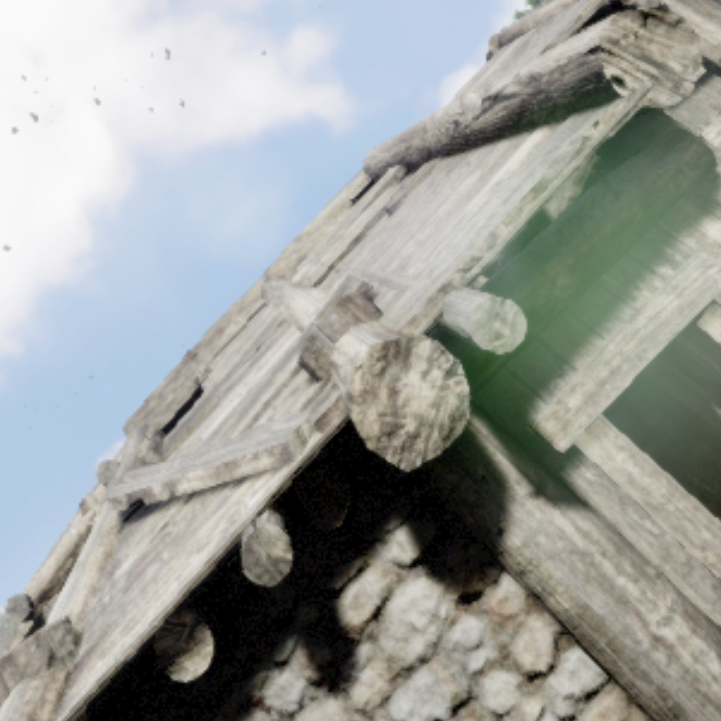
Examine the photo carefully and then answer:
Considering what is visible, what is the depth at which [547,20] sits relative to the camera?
847 centimetres

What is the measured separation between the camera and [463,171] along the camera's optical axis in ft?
19.0

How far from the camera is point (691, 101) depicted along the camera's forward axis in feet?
30.8

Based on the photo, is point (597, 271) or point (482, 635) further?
point (597, 271)

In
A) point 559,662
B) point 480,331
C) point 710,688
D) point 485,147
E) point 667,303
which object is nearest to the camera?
point 480,331

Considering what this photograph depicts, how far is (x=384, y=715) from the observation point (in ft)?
13.4

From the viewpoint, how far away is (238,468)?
425 cm

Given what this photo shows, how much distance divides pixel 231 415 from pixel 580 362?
9.28 ft

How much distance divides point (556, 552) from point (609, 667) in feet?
1.72

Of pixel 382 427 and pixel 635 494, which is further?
pixel 635 494

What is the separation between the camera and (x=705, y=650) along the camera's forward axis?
12.4 feet

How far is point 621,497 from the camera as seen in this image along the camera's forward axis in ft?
13.7

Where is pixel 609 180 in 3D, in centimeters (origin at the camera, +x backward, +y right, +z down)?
(-445, 146, -108)

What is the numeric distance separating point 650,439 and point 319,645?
5580 millimetres

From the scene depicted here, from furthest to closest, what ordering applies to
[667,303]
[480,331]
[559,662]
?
[667,303]
[559,662]
[480,331]

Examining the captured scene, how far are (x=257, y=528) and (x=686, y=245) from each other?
2793 mm

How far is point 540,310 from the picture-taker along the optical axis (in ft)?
14.3

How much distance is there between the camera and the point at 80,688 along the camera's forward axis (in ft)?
12.8

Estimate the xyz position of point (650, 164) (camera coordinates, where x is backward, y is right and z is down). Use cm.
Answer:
(-437, 167, -116)

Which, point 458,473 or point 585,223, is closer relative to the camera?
point 458,473

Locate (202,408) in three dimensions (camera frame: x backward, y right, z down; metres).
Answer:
(-7.52, -1.53, 0.40)

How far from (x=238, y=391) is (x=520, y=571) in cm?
321

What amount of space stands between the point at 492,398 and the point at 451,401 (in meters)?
0.92
